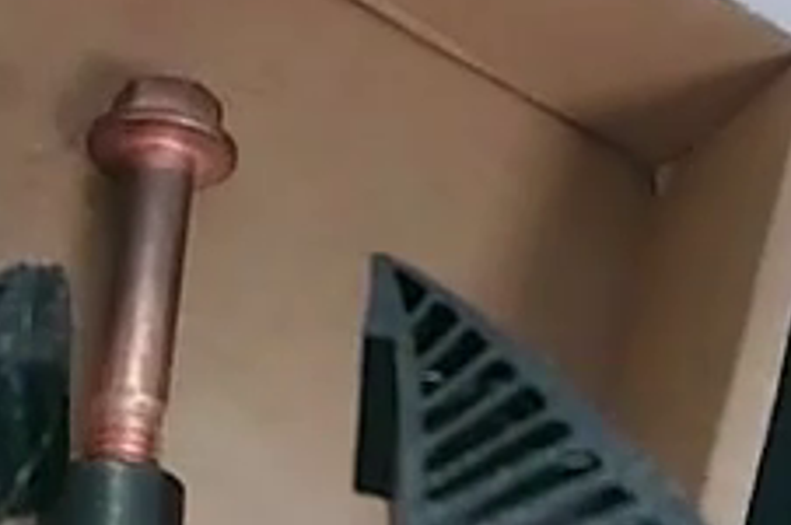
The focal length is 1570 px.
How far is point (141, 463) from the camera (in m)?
0.191
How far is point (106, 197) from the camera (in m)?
0.221
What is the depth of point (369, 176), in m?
0.233
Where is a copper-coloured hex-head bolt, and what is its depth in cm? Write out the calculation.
Pixel: (162, 141)
Opposite edges: (159, 450), (163, 79)
Size in the image = sqrt((163 - 159)^2 + (450 - 79)^2) = 371 px
Real size: about 4.9 cm
Depth = focal length * real size / size in the image = 1570 * 4.9 / 371 = 20.7 cm
